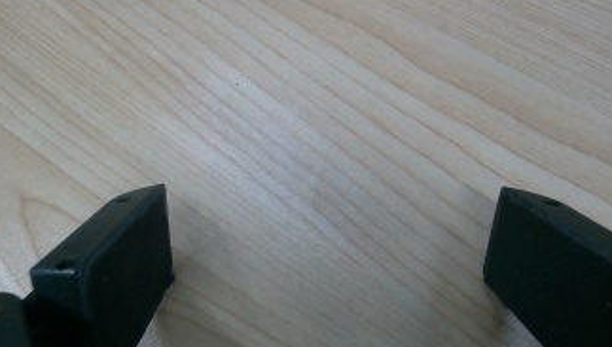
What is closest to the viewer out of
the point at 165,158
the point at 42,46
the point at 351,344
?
the point at 351,344

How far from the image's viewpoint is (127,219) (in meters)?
0.071

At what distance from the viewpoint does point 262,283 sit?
99 millimetres

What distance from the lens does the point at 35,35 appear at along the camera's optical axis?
0.140 metres

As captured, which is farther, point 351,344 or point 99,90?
point 99,90

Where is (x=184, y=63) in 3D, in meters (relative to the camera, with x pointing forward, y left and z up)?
(0.135, 0.040, 0.036)

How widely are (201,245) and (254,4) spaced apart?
0.092 m

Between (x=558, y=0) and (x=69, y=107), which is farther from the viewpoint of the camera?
(x=558, y=0)

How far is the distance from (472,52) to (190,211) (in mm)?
105

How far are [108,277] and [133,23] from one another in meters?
0.110

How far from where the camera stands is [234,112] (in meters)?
0.125

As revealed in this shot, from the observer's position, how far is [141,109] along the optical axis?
12.5 cm

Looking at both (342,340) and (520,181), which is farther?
(520,181)

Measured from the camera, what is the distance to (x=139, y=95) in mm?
127

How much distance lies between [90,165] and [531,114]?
13.1 cm

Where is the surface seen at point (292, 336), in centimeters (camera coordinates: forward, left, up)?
(9.3, 0.3, -3.8)

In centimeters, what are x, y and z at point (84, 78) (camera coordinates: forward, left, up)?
(13.0, 7.1, 3.0)

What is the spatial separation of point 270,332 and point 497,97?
0.098m

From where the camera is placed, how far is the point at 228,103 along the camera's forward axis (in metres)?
0.127

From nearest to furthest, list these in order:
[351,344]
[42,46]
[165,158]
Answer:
[351,344] < [165,158] < [42,46]

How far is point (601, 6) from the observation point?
0.154 meters

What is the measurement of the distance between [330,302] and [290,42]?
0.087m

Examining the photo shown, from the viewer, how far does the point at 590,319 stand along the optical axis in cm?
6.5
